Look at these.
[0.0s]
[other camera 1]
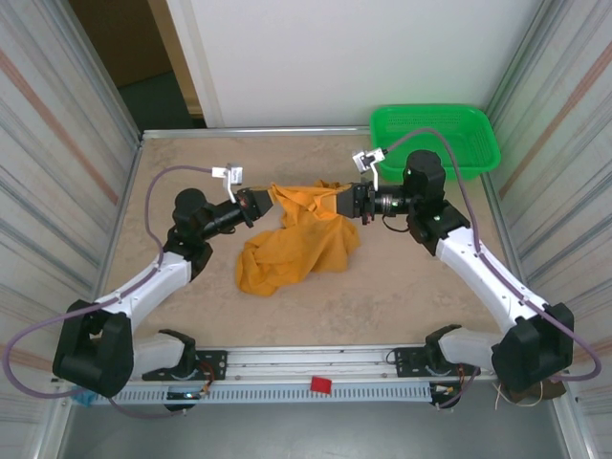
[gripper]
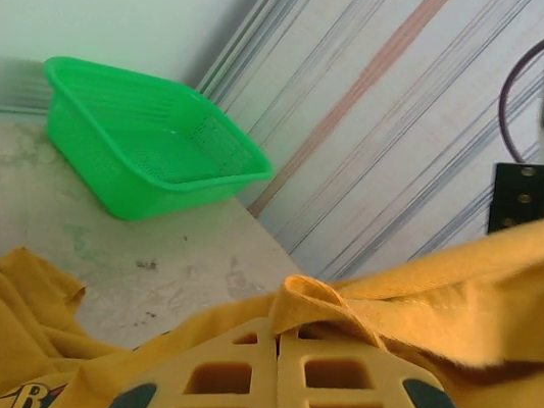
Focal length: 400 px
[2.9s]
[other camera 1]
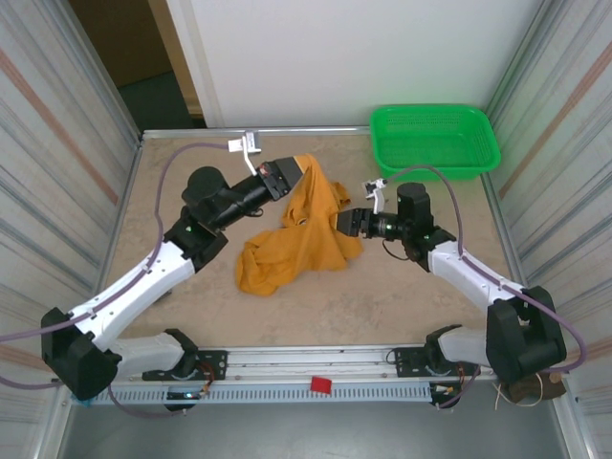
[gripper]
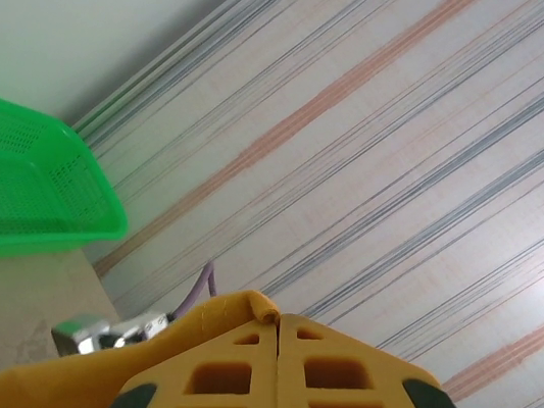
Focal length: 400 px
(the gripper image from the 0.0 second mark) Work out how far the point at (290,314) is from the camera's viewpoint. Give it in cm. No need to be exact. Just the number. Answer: 8
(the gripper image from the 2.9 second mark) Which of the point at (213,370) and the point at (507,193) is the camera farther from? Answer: point at (507,193)
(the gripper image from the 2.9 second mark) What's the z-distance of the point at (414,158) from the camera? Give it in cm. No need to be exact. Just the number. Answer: 68
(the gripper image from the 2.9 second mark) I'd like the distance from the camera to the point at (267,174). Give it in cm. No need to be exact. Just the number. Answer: 74
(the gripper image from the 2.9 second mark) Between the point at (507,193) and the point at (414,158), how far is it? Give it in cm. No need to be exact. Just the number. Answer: 16
